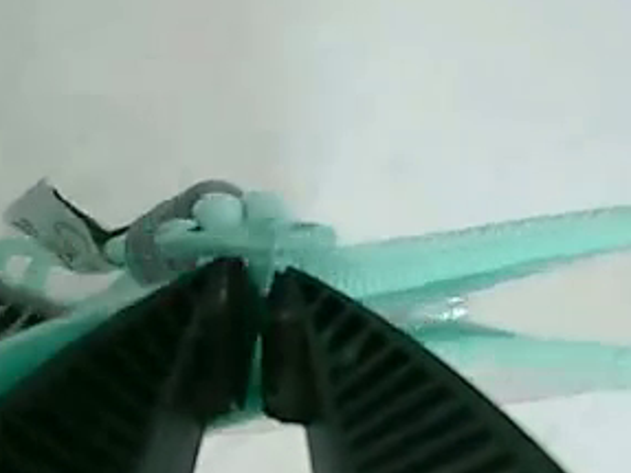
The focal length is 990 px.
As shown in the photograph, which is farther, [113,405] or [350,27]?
[350,27]

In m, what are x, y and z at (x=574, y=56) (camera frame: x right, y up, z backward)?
(0.103, 0.071, -0.388)

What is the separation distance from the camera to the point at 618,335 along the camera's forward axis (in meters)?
0.38

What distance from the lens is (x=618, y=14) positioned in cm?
39.7

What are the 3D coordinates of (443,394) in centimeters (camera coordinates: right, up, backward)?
(1.3, -1.7, -10.7)

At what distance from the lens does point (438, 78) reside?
367mm

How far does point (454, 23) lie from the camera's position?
1.217 ft

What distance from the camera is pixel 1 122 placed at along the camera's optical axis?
31.3 cm

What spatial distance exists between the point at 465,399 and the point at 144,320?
39mm

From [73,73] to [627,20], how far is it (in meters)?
0.22

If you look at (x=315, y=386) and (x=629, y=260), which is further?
(x=629, y=260)

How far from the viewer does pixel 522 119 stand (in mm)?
378

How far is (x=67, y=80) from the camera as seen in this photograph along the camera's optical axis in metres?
0.32

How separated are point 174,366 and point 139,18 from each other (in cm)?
24.2

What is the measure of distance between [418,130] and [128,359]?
0.865 ft

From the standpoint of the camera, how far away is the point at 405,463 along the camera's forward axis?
9.8 centimetres

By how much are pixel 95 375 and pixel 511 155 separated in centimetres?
28.9

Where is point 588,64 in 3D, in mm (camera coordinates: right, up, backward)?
(108, 68, -390)

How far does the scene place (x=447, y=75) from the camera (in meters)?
0.37

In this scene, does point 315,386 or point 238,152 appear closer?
point 315,386
